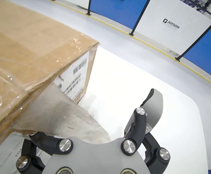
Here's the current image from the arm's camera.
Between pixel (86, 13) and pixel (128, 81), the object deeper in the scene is pixel (86, 13).
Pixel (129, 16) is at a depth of 2.2 metres.
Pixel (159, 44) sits 2.4 metres from the camera.
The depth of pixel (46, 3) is 2.2 metres.
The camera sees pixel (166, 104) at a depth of 0.3 metres.
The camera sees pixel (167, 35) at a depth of 2.2 metres.
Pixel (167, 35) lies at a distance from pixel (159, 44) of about 0.3 metres.
